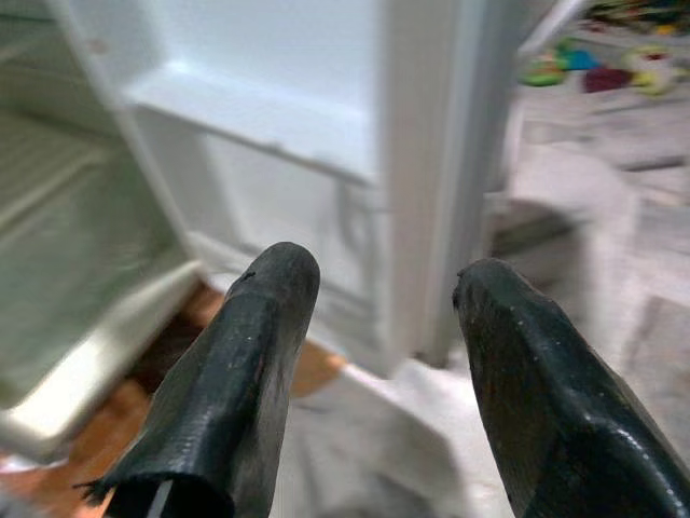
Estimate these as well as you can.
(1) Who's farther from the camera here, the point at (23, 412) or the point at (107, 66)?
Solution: point at (23, 412)
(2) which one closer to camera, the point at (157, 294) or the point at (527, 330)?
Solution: point at (527, 330)
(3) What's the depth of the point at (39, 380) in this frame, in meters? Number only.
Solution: 0.637
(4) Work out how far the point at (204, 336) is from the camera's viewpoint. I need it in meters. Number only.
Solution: 0.072
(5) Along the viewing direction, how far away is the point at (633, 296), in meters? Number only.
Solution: 0.947
